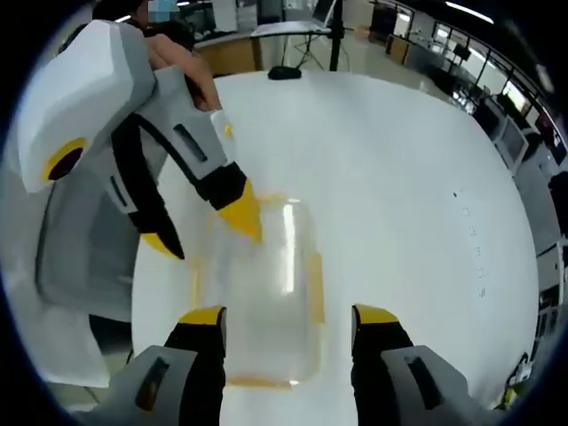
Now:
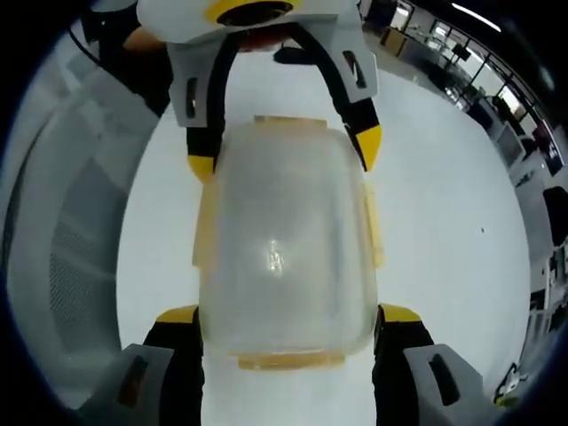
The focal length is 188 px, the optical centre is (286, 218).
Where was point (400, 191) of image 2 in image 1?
[355, 159]
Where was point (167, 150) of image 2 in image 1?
hidden
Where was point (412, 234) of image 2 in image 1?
[364, 188]
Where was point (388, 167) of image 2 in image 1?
[346, 144]
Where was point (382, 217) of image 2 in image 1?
[336, 175]
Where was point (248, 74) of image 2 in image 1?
[248, 90]
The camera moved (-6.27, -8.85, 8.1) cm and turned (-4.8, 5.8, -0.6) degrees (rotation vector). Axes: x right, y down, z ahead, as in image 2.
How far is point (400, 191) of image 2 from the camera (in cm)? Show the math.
In image 1: (355, 159)
Lens distortion: too large to triangulate
Depth ≈ 21.6 cm
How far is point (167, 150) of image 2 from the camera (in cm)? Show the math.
In image 1: hidden, so can't triangulate
Depth ≈ 20.8 cm
